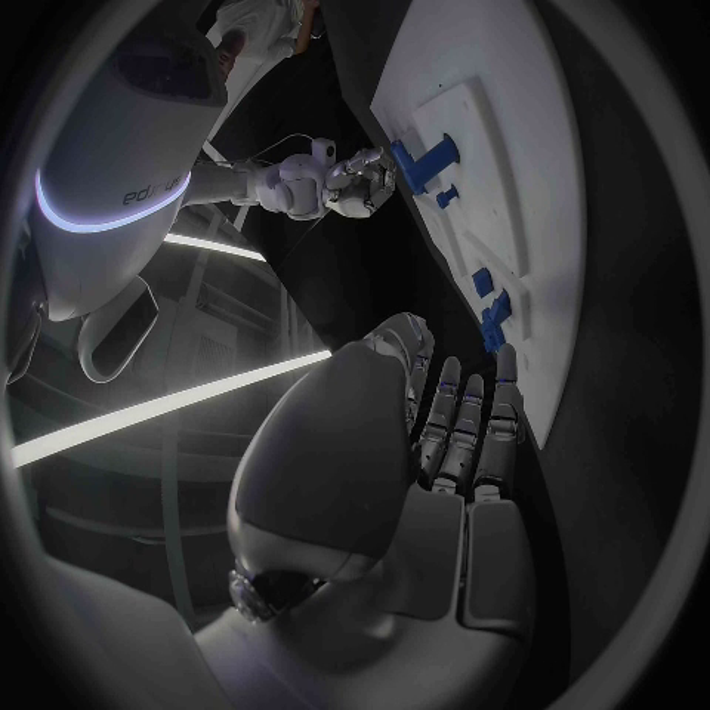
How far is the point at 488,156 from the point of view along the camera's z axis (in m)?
0.075

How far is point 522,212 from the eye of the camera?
0.275 feet

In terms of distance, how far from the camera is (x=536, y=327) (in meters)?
0.129

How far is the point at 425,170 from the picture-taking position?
4.58 inches

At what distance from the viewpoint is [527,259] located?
103mm

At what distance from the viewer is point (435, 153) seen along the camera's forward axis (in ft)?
0.356

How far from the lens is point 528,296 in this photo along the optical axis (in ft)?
0.404

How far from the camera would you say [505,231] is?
4.06 inches

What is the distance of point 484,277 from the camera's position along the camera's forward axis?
17.5 cm

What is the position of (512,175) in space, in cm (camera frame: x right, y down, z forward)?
(8.5, -8.0, 7.4)
